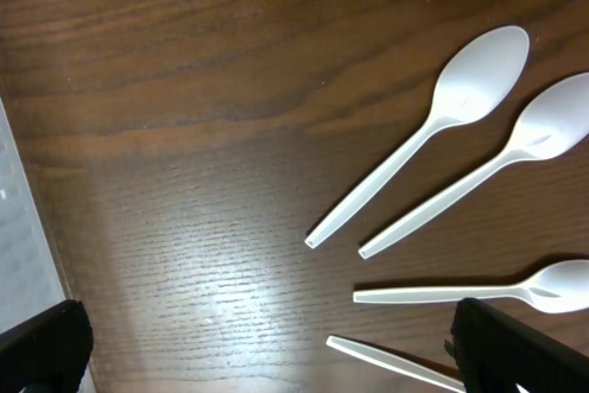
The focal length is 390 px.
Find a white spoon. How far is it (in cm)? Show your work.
Position in the image: (479, 76)
Edge pixels: (309, 246), (524, 32)
Apparent span = sqrt((524 - 309)^2 + (246 - 32)^2) = 303 px
Physical span ≈ 16.8 cm
Depth = focal length * physical span / apparent span = 390 * 16.8 / 303 = 21.6 cm
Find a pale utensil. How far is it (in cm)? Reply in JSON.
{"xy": [577, 284], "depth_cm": 23.8}
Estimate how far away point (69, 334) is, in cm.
8.7
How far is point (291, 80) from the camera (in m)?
0.219
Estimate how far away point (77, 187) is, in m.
0.245
